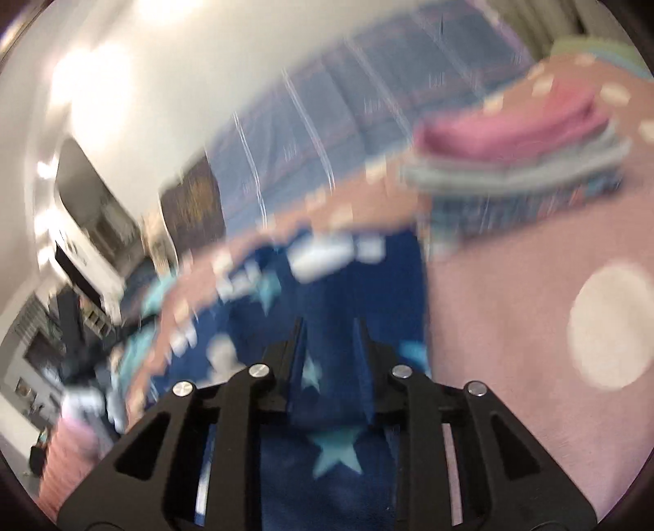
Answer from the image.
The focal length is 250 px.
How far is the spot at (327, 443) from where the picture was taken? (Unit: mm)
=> 126mm
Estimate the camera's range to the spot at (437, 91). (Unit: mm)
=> 642mm
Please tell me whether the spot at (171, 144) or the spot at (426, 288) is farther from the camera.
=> The spot at (171, 144)
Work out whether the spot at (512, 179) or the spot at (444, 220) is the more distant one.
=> The spot at (444, 220)
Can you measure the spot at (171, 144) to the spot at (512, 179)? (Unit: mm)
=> 1604mm
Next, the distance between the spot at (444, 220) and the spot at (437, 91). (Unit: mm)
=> 741mm
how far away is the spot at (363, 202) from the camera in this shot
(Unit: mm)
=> 570mm
